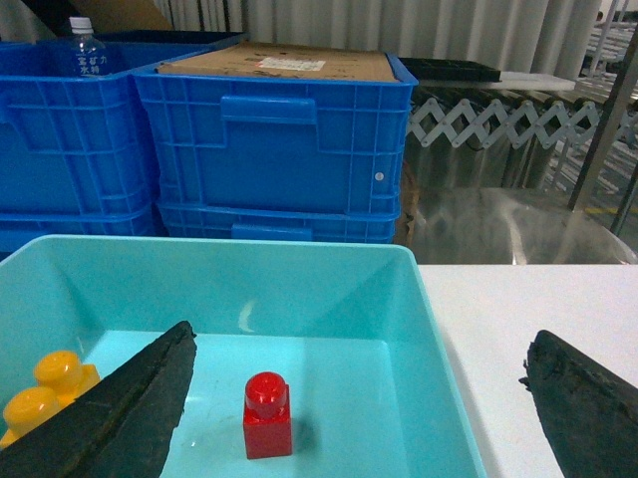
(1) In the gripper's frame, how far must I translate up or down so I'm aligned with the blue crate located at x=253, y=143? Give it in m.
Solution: For the arm to point straight at the blue crate located at x=253, y=143, its up/down shift in the gripper's own frame is 0.058 m down.
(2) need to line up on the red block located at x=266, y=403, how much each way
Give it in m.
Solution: The alignment correction needed for the red block located at x=266, y=403 in the gripper's frame is 0.048 m left and 0.142 m down.
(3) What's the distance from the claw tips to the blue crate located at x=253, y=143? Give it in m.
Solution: From the end effector fingertips to the blue crate located at x=253, y=143 it is 0.405 m.
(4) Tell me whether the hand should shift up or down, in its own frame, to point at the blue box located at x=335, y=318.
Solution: For pointing at the blue box located at x=335, y=318, the required vertical shift in the gripper frame is down.
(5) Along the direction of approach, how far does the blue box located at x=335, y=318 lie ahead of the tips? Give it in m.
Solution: Measured along the approach axis, the fingertips are short of the blue box located at x=335, y=318 by 0.209 m.
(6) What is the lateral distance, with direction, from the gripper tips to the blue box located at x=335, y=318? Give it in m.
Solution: For the fingers to line up with the blue box located at x=335, y=318, the hand should shift 0.004 m left.
